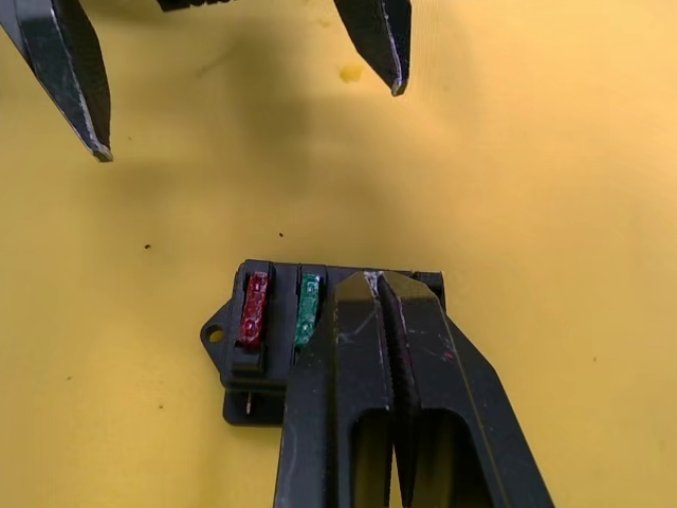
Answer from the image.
In camera coordinates, the spot at pixel (x=482, y=383) has a depth of six centimetres.
The spot at pixel (x=308, y=386) is at a depth of six centimetres.
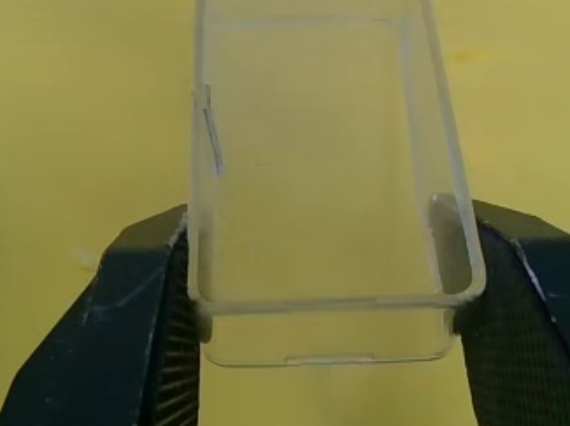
In camera coordinates, the spot at pixel (x=451, y=142) has a depth of nine centimetres.
The spot at pixel (x=500, y=416) is at a depth of eight centimetres.
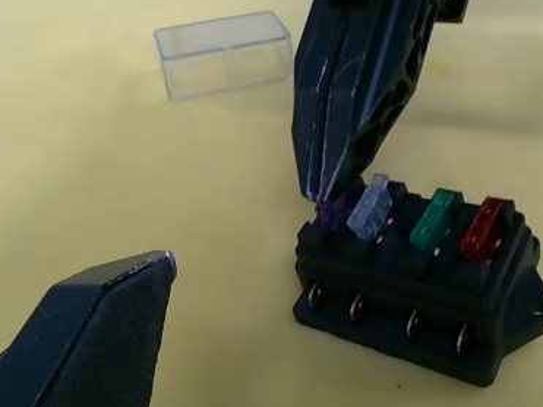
In camera coordinates, the spot at pixel (x=319, y=129) has a depth of eighteen centimetres.
The spot at pixel (x=485, y=242) is at a depth of sixteen centimetres.
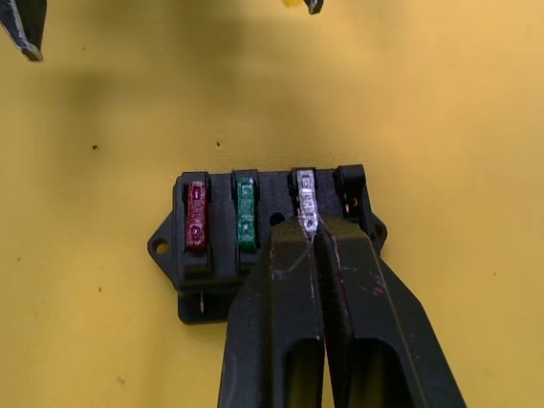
In camera coordinates, the spot at pixel (x=233, y=267) has a depth of twelve centimetres.
The spot at pixel (x=233, y=179) is at a depth of thirteen centimetres.
